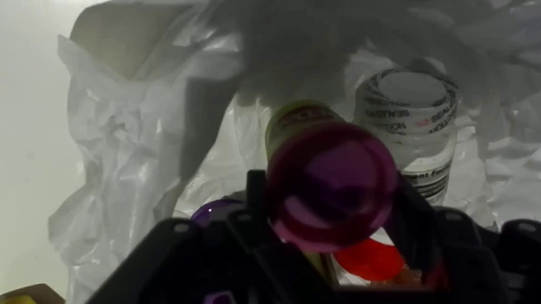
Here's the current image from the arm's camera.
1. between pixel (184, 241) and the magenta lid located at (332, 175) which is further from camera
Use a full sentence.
Between pixel (184, 241) and the magenta lid located at (332, 175), the one lying at greater depth is the magenta lid located at (332, 175).
